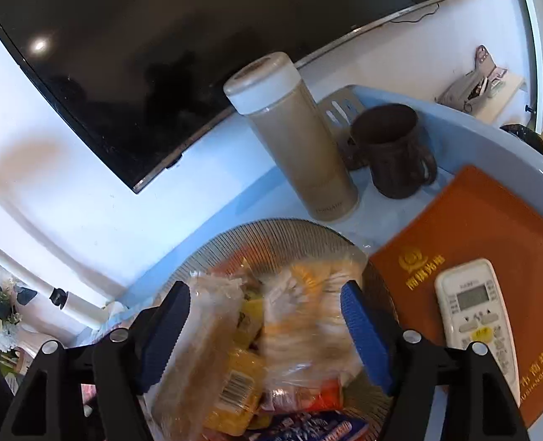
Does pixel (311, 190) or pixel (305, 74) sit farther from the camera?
pixel (305, 74)
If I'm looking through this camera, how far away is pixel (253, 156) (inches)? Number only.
17.2
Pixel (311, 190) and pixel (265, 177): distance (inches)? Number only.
7.4
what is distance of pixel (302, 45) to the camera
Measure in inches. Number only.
10.3
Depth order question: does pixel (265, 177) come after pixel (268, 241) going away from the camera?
Yes
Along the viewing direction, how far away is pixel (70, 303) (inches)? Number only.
14.0
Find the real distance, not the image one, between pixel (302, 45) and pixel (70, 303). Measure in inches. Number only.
22.3
